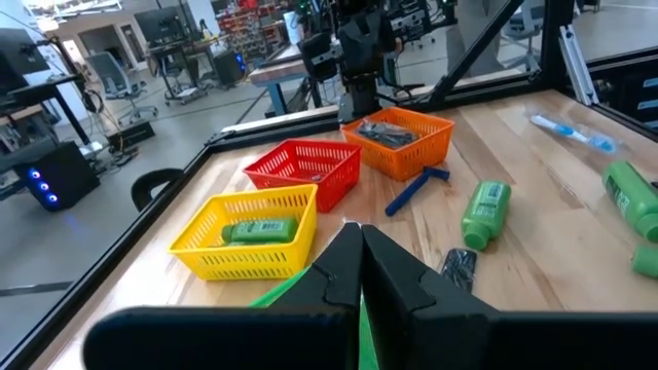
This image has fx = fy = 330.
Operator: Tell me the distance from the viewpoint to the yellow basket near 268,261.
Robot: 13.7 inches
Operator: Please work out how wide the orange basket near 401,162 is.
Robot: 6.6 inches
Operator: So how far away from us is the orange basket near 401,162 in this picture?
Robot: 18.1 inches
